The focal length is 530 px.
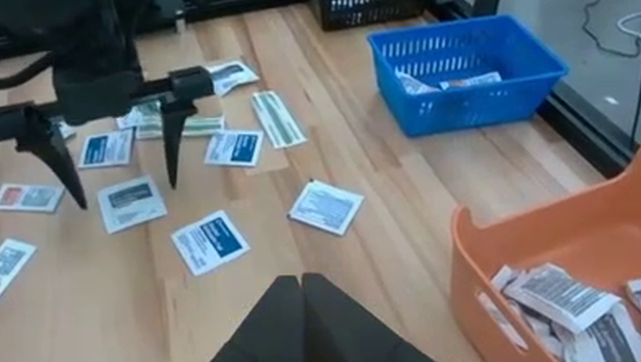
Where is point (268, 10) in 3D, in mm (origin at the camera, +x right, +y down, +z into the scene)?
(-70, -224, 704)

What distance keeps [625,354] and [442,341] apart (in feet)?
0.351

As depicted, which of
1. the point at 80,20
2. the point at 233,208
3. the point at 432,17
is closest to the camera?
the point at 80,20

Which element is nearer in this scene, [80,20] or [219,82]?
[80,20]

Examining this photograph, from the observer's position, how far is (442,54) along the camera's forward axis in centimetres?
57.9

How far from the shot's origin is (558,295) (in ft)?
1.201

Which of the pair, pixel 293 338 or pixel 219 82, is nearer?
pixel 293 338

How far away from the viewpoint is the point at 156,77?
593mm

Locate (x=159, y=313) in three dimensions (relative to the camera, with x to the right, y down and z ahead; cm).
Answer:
(-11.8, 9.7, 37.1)

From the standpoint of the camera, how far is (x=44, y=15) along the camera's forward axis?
313 mm

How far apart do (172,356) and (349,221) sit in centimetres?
17.6

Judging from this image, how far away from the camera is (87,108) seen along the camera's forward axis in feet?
1.203

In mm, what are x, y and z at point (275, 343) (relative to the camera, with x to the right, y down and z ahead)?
(-6, 22, 72)

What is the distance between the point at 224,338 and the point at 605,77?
2.118 metres

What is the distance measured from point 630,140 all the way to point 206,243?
380mm

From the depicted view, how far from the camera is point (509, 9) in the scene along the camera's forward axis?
2.502 m

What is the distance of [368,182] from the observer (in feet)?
1.557

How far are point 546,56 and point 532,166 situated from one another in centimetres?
10.6

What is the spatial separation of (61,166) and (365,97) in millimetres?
309

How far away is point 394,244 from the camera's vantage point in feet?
1.392

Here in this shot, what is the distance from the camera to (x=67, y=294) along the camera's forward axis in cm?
37.9

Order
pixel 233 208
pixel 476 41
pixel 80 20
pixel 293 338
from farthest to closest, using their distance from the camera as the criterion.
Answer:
pixel 476 41 → pixel 233 208 → pixel 80 20 → pixel 293 338

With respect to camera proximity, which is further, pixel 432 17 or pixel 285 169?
pixel 432 17
